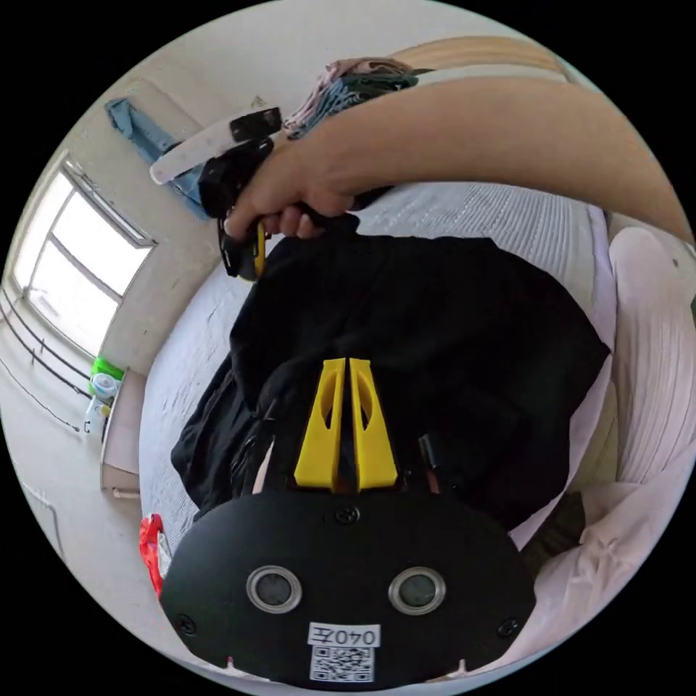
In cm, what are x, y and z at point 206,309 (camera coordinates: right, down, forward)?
(-79.4, -24.5, 94.6)

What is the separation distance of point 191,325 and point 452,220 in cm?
139.1

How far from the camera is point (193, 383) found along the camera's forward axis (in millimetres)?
585

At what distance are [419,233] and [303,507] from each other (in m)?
0.426

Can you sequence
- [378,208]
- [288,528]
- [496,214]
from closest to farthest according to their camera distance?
[288,528]
[496,214]
[378,208]

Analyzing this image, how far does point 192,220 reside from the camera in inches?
49.41

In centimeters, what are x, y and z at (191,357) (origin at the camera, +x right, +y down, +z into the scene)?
(-70.1, 1.5, 73.7)

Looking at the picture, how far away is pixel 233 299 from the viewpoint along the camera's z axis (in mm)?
727

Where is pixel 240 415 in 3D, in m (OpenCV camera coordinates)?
(-0.185, 0.102, 0.305)

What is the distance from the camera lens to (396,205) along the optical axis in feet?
1.449

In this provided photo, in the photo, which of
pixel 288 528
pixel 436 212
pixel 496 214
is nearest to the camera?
pixel 288 528

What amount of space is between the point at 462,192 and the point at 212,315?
3.404ft

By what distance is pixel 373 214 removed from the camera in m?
0.475

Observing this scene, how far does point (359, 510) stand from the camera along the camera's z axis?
46mm

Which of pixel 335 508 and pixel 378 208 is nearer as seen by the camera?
pixel 335 508

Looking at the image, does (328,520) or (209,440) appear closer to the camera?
(328,520)

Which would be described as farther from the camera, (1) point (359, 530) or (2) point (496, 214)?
(2) point (496, 214)

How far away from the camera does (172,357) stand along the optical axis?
0.982 m

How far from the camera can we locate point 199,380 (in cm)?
56.6

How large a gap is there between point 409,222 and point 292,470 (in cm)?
47.0

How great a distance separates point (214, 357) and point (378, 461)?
2.183 feet

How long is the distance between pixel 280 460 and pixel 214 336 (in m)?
0.769

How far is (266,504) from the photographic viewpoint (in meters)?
0.046
